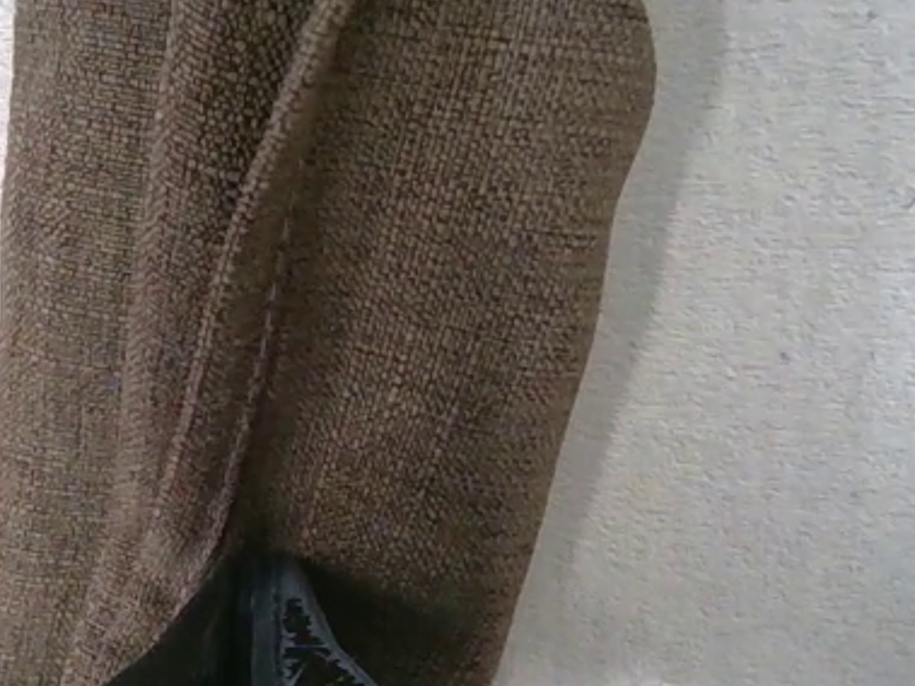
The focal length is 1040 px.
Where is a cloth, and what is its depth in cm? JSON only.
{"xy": [336, 44], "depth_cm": 11.7}
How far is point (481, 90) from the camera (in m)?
0.116
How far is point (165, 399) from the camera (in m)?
0.135
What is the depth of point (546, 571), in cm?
14.5
